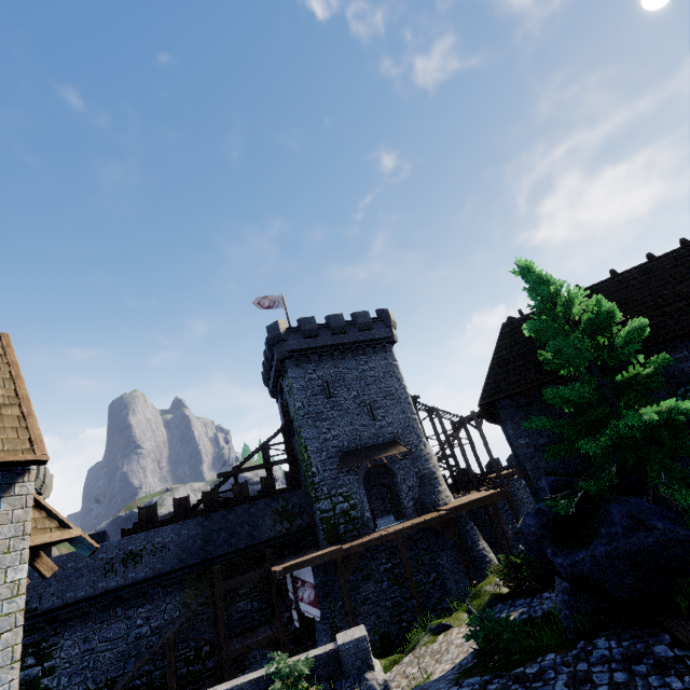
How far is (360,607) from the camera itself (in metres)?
21.1

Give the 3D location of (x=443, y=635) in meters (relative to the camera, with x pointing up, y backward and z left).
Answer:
(-12.40, -14.73, -4.21)

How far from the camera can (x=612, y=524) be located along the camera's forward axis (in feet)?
26.4

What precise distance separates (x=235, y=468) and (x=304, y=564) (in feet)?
31.7

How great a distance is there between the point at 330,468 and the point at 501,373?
15.9m

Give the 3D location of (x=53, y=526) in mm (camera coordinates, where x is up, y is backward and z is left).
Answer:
(-2974, -5648, 4775)

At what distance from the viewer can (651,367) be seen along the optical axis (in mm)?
9102

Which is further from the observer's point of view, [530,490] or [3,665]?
[530,490]

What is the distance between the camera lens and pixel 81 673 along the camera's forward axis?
1861 cm

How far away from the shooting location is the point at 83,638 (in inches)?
757

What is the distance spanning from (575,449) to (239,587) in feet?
63.8

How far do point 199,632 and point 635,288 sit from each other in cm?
2879

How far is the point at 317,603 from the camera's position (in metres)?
19.3

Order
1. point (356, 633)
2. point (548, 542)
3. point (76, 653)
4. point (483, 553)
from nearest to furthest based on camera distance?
point (548, 542) → point (356, 633) → point (76, 653) → point (483, 553)

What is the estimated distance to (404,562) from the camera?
830 inches

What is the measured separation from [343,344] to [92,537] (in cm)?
2285

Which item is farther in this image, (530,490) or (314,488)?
(314,488)

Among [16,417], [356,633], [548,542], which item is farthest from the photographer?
[356,633]

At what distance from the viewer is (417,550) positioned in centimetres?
2377

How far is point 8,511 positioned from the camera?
4.96 meters

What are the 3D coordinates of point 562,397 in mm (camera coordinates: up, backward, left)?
(-1436, -9477, -5967)

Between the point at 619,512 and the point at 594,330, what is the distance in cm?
475

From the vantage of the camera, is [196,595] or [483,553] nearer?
[196,595]
